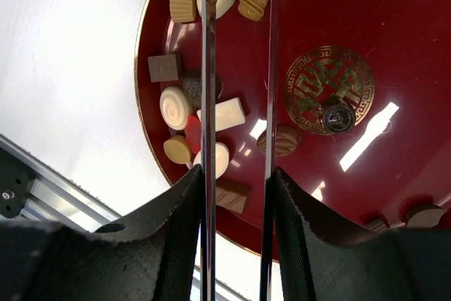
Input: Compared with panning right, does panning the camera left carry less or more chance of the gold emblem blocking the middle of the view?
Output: less
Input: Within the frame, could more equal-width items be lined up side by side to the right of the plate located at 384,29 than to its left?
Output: no
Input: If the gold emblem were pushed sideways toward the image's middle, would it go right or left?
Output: left
